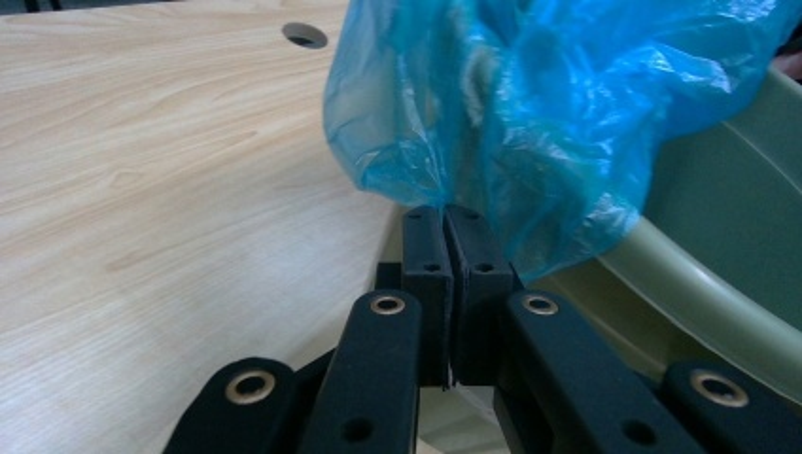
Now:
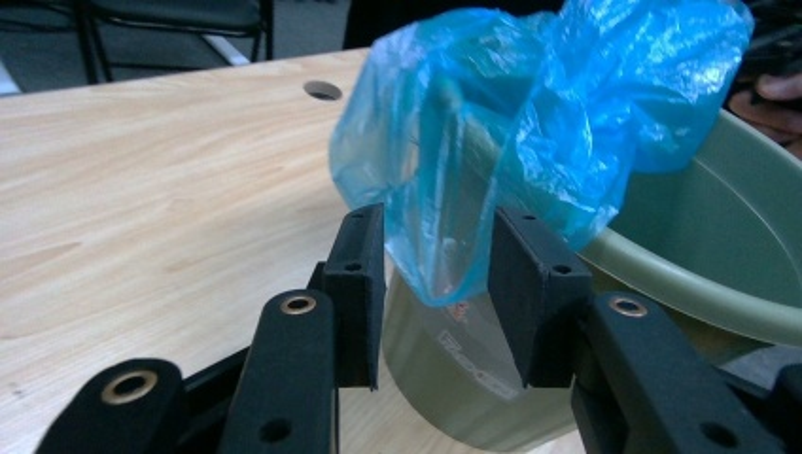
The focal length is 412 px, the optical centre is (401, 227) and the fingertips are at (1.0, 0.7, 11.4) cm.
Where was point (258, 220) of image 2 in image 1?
[226, 201]
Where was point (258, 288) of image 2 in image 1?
[226, 290]
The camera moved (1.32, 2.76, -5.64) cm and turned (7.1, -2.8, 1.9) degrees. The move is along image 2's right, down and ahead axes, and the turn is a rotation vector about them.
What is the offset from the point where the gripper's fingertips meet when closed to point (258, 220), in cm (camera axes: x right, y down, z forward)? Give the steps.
Same point in image 1: (226, 201)
Lens distortion: small
Corrected for the turn = (226, 201) rotated by (-7.1, 2.8, -1.9) degrees = (249, 258)
Parallax in y = 258 − 220 = 38 px
Pixels from centre = 258 − 227 = 31 px
Depth = (focal length × move down − pixels from centre × move ahead) ÷ parallax = (412 × 2.76 − 31 × (-5.64)) ÷ 38 = (1137.12 − (-174.84)) ÷ 38 = 1311.96 ÷ 38 = 34.5 cm
Right of the camera = (x − centre x) × depth ÷ focal length = (258 − 401) × 34.5 ÷ 412 = -12.0 cm
Down from the camera = (y − centre y) × depth ÷ focal length = (220 − 227) × 34.5 ÷ 412 = -0.6 cm
Offset = (right, down, depth) − fingertips = (-12.0, -0.6, 34.5) − (1.0, 0.7, 11.4) = (-13.0, -1.3, 23.1) cm
If I closed now, would that point be between the fingertips? no
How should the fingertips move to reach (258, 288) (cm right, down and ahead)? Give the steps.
Same point in image 1: (226, 290)
Lens distortion: small
Corrected for the turn = (226, 290) rotated by (-7.1, 2.8, -1.9) degrees = (248, 347)
Parallax in y = 347 − 288 = 59 px
Pixels from centre = 347 − 227 = 120 px
Depth = (focal length × move down − pixels from centre × move ahead) ÷ parallax = (412 × 2.76 − 120 × (-5.64)) ÷ 59 = (1137.12 − (-676.8)) ÷ 59 = 1813.92 ÷ 59 = 30.7 cm
Right of the camera = (x − centre x) × depth ÷ focal length = (258 − 401) × 30.7 ÷ 412 = -10.7 cm
Down from the camera = (y − centre y) × depth ÷ focal length = (288 − 227) × 30.7 ÷ 412 = 4.5 cm
Offset = (right, down, depth) − fingertips = (-10.7, 4.5, 30.7) − (1.0, 0.7, 11.4) = (-11.7, 3.8, 19.3) cm
If I closed now, would that point be between the fingertips? no
